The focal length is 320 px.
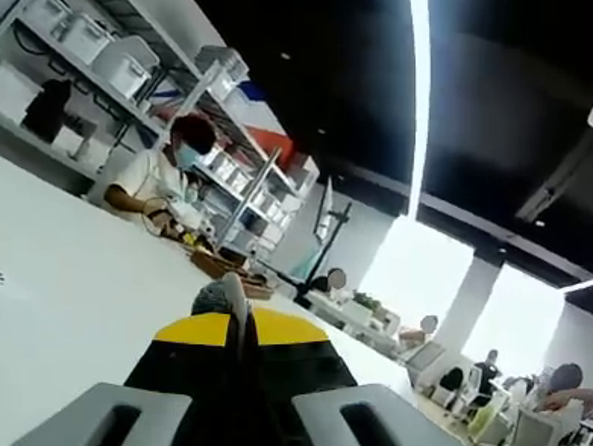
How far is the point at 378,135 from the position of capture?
4.05 m

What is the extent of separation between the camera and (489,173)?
358.7cm

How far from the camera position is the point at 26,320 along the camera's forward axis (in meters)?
0.24

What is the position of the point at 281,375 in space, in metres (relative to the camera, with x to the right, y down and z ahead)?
(-0.002, 0.037, 0.072)

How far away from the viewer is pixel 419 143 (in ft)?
9.98

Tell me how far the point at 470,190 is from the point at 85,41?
15.777ft

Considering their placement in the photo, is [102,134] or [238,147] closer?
[102,134]

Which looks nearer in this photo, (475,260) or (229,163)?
(229,163)

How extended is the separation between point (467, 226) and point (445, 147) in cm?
249.2

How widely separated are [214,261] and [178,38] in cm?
246.5

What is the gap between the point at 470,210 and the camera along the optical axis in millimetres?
4733

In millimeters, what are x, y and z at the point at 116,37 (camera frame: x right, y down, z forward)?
(-1410, -1464, 1945)

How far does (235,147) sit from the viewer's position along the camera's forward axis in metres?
3.89

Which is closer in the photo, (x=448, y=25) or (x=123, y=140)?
(x=448, y=25)

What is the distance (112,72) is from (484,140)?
3600mm

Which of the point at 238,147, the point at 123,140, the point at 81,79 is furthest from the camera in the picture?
the point at 238,147

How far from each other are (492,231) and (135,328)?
5651mm

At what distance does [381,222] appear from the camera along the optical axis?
5979 mm

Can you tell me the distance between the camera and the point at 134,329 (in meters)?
0.42

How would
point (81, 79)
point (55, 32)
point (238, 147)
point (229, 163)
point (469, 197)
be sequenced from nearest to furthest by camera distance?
point (55, 32), point (81, 79), point (229, 163), point (238, 147), point (469, 197)

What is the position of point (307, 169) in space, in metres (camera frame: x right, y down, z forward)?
(0.174, -0.847, 5.060)

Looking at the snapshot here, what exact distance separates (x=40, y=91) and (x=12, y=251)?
196.4 cm

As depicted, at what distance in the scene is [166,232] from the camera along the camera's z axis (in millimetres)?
1264
